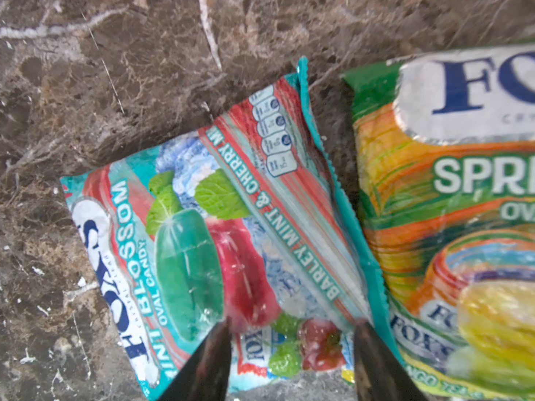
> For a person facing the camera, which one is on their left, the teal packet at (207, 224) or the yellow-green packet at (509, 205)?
the yellow-green packet
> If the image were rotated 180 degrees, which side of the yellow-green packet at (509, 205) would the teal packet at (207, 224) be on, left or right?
right
